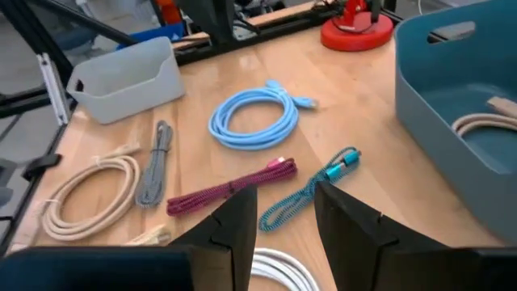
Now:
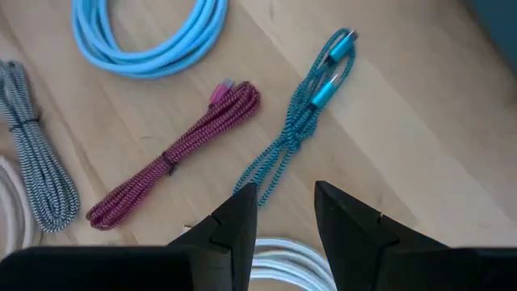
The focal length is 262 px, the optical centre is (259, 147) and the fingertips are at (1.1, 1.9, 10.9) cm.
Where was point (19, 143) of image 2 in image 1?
[151, 158]
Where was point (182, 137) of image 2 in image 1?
[243, 177]
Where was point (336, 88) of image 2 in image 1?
[343, 174]
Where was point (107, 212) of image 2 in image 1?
[173, 204]
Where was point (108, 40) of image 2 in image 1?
[224, 125]
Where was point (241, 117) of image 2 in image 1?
[282, 176]
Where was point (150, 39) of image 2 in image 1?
[245, 131]
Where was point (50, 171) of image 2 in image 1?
[157, 176]
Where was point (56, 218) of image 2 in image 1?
[146, 200]
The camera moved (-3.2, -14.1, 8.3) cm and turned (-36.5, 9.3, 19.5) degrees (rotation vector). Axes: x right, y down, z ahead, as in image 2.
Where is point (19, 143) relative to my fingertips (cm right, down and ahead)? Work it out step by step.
Same point in image 1: (151, 158)
Lens distortion: small
Corrected for the turn = (151, 158) rotated by (36.5, -9.3, -19.5) degrees = (55, 25)
Parallax in y = 25 - 143 = -118 px
Pixels from centre = 25 - 147 = -122 px
Depth = (focal length * move down - pixels from centre * move ahead) / parallax = (262 * (-14.1) - (-122) * 8.3) / (-118) = (-3694.2 - (-1012.6)) / (-118) = -2681.6 / (-118) = 22.7 cm
Right of the camera ~ -21.1 cm
Down from the camera ~ -0.3 cm
Offset = (right, down, depth) - fingertips = (-21.1, -0.3, 22.7) - (1.1, 1.9, 10.9) = (-22.2, -2.2, 11.8) cm
Between the fingers? no
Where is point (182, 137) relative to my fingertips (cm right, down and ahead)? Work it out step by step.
Same point in image 1: (243, 177)
Lens distortion: small
Corrected for the turn = (243, 177) rotated by (36.5, -9.3, -19.5) degrees = (174, 11)
Parallax in y = 11 - 137 = -126 px
Pixels from centre = 11 - 147 = -136 px
Depth = (focal length * move down - pixels from centre * move ahead) / parallax = (262 * (-14.1) - (-136) * 8.3) / (-126) = (-3694.2 - (-1128.8)) / (-126) = -2565.4 / (-126) = 20.4 cm
Right of the camera = (x - centre x) * depth / focal length = (182 - 259) * 20.4 / 262 = -6.0 cm
Down from the camera = (y - centre y) * depth / focal length = (137 - 147) * 20.4 / 262 = -0.8 cm
Offset = (right, down, depth) - fingertips = (-6.0, -0.8, 20.4) - (1.1, 1.9, 10.9) = (-7.1, -2.7, 9.5) cm
Between the fingers? no
